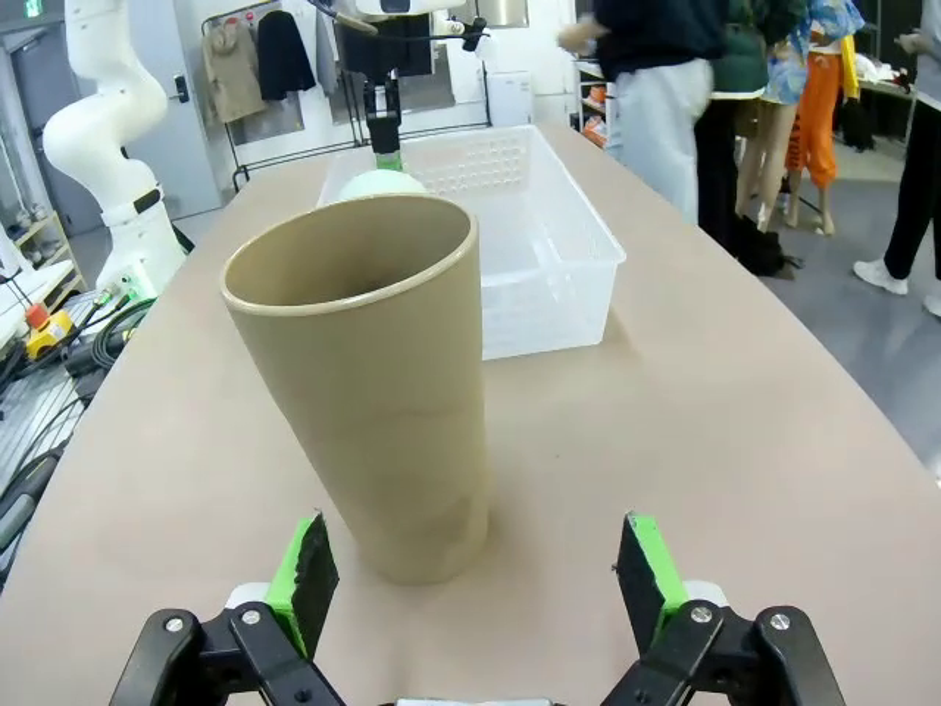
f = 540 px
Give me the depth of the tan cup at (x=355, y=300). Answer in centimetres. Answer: 13.5 centimetres
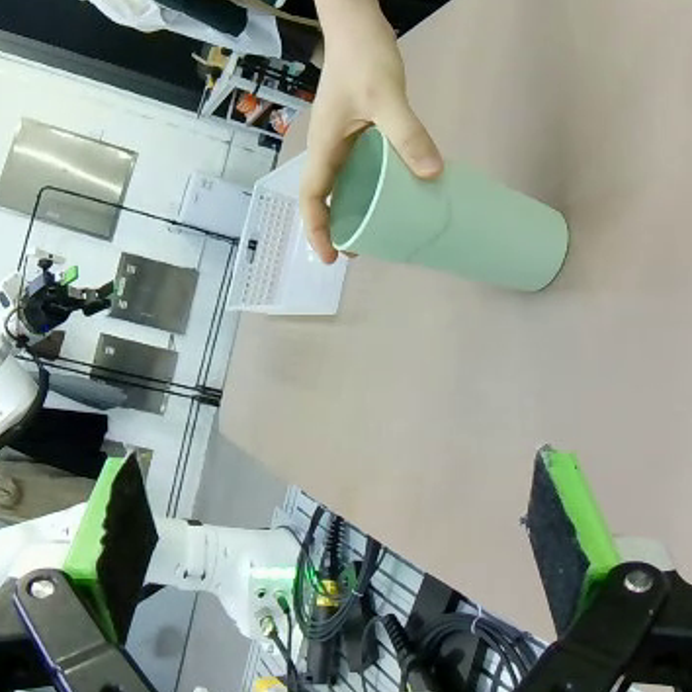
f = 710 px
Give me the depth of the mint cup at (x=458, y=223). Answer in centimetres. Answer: 45.6 centimetres
